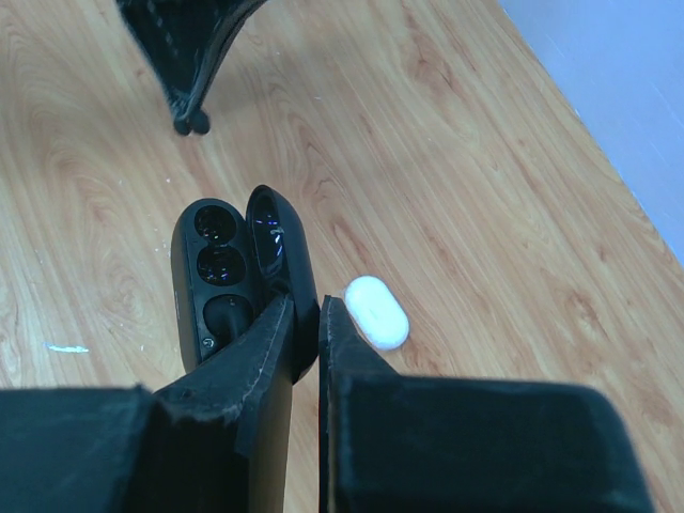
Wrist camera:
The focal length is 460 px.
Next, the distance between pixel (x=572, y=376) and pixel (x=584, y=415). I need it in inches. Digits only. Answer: 18.7
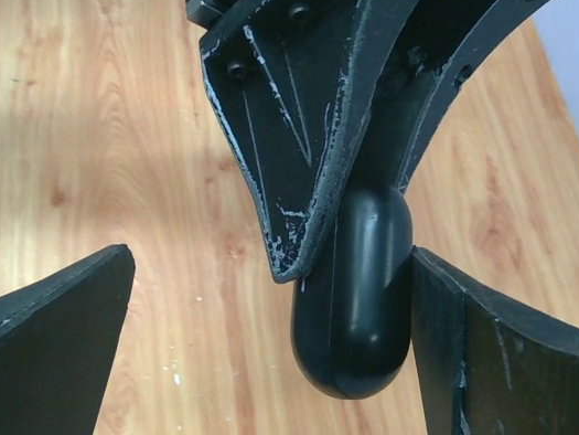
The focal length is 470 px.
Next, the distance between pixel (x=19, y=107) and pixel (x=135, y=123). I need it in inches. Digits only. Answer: 4.5
